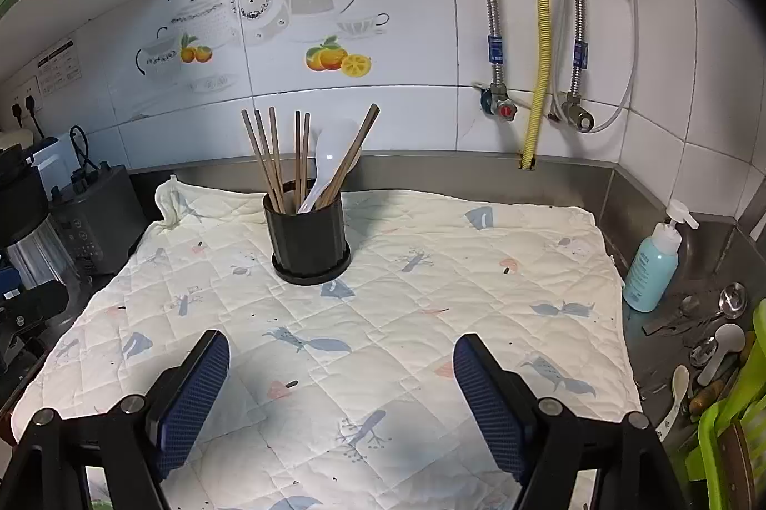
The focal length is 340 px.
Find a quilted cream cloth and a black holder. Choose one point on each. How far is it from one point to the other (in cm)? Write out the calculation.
Quilted cream cloth: pixel (342, 457), depth ≈ 25.8 cm
Black holder: pixel (311, 249), depth ≈ 43.1 cm
Offset in the image plane ≈ 18.5 cm
Depth offset = 43.1 - 25.8 = 17.3 cm
Straight-line distance = sqrt(offset in the image plane^2 + depth offset^2) = sqrt(18.5^2 + 17.3^2) = 25.3 cm
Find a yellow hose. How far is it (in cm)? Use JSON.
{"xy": [536, 126], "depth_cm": 45.0}
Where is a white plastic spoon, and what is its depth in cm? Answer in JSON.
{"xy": [339, 134], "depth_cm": 44.8}
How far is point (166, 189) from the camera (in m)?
0.584
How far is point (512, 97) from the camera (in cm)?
44.8
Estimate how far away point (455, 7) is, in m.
0.387
